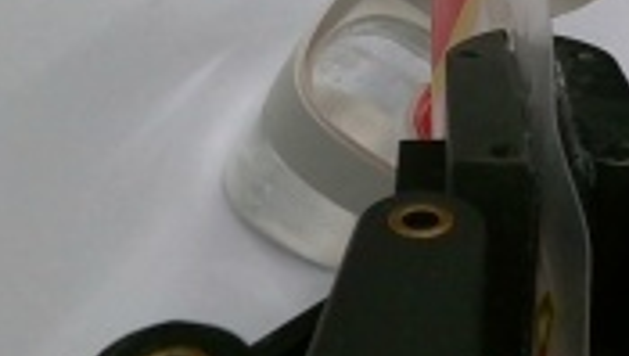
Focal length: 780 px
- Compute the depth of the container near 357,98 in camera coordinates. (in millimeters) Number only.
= 331
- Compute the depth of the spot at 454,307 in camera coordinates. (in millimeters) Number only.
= 66
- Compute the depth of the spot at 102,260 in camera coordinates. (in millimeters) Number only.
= 303
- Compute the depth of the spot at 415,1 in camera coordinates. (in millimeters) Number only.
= 269
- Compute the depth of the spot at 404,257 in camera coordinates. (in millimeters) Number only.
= 72
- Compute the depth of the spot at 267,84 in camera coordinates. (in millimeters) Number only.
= 345
